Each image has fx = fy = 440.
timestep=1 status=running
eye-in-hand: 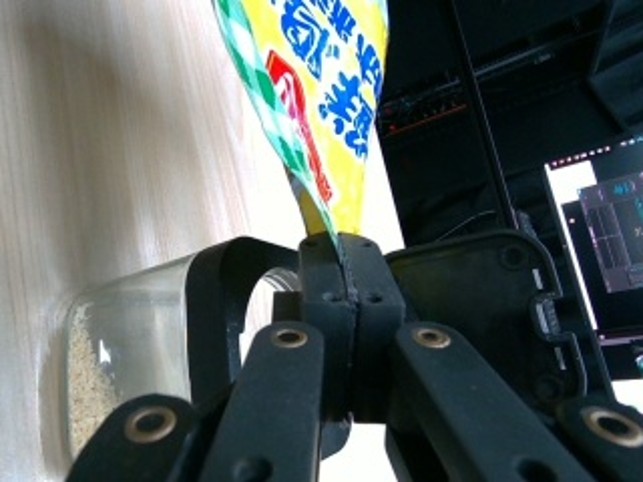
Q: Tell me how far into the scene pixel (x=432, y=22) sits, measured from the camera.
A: 161.8 centimetres
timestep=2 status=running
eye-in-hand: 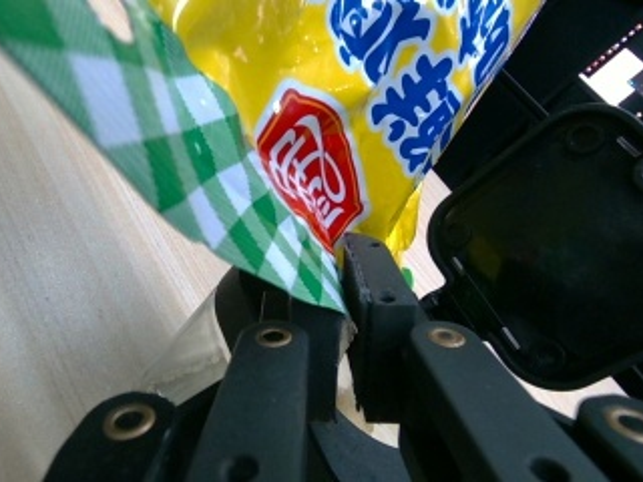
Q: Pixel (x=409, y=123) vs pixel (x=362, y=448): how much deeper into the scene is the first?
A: 5.8 centimetres
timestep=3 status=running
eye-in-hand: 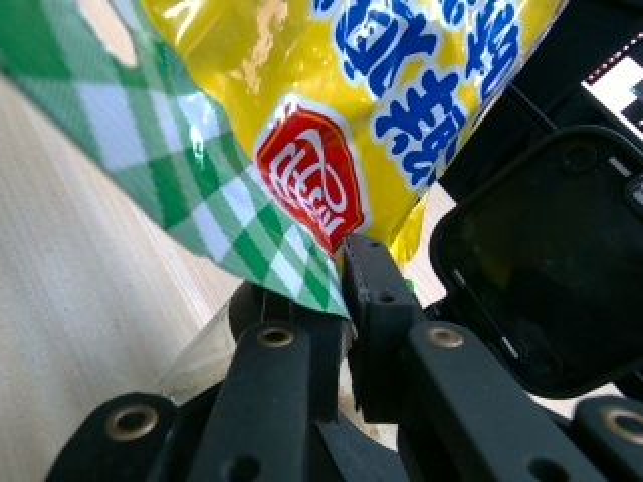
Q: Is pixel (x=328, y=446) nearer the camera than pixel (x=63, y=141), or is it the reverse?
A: pixel (x=328, y=446)
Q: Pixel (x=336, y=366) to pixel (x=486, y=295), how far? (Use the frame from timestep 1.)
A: 11.1 centimetres
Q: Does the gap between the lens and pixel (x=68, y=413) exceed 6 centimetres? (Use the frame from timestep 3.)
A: yes
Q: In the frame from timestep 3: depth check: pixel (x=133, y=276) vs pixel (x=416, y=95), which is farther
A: pixel (x=133, y=276)
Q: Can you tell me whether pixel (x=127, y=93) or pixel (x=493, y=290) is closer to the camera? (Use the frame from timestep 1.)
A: pixel (x=493, y=290)
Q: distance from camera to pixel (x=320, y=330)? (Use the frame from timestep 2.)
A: 8.1 centimetres
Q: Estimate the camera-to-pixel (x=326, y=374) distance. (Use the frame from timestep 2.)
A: 7.9 centimetres
